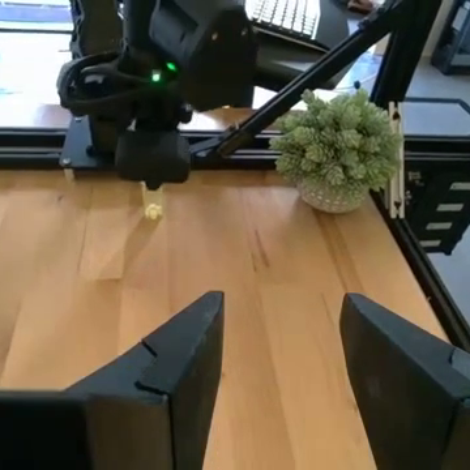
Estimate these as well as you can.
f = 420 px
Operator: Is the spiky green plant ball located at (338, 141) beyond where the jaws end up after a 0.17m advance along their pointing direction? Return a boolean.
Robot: True
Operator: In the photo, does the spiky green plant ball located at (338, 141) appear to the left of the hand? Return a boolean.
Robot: False
